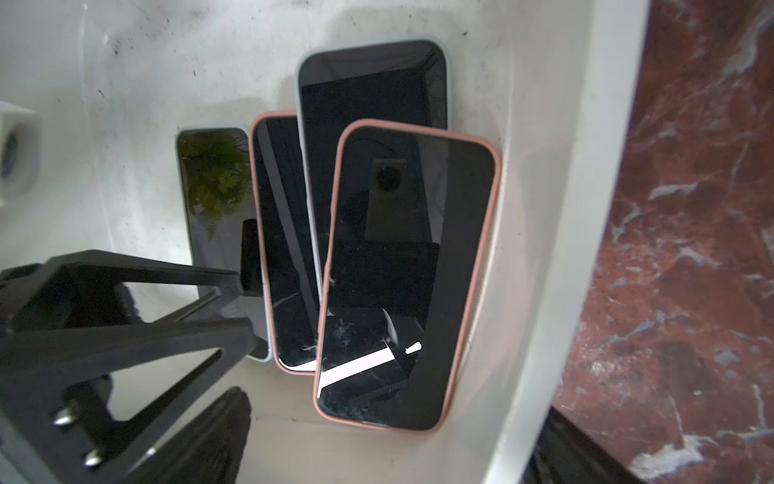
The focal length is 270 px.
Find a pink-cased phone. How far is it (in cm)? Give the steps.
Position in the image: (364, 123)
Edge pixels: (325, 265), (474, 289)
Size in the image = √((474 - 325)² + (289 - 265)²) = 151 px
Actual size ≈ 7.4 cm
Depth = focal length · actual size / size in the image = 270 · 7.4 / 151 = 13.2 cm
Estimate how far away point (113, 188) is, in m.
0.254
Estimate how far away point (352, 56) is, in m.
0.125
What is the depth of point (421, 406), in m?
0.148
